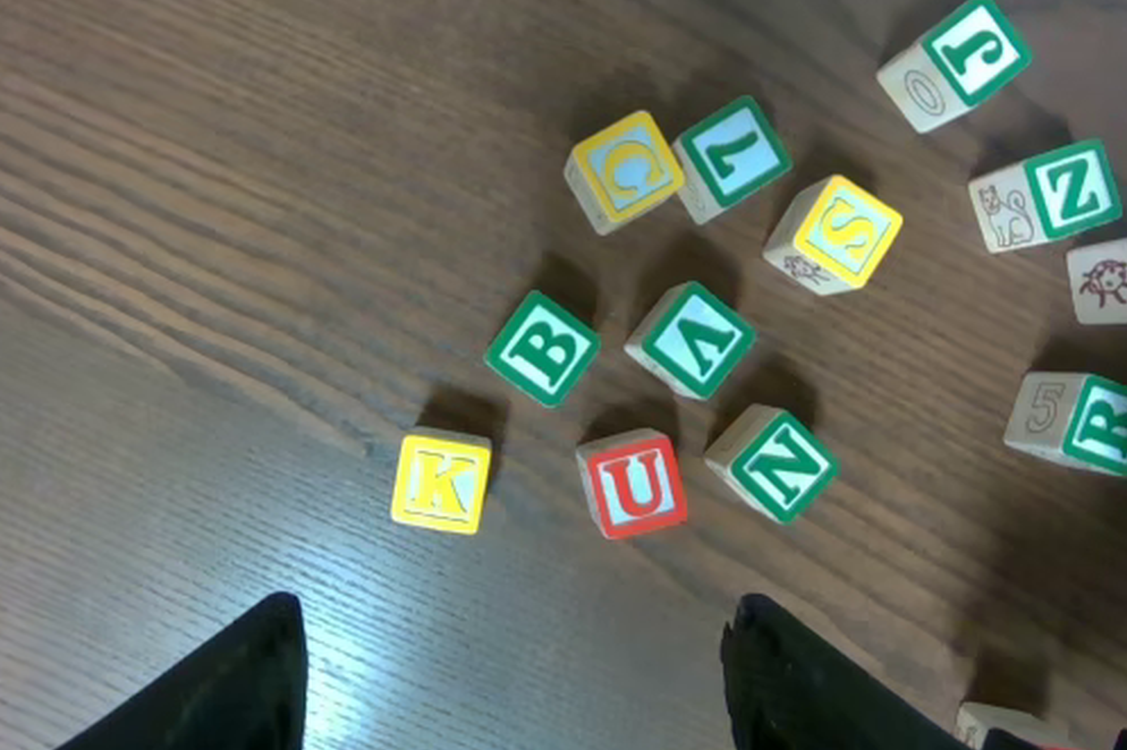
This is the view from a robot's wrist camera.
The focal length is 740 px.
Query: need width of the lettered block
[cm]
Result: 3.3 cm
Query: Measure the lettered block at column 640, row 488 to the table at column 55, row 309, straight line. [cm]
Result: 22.5 cm
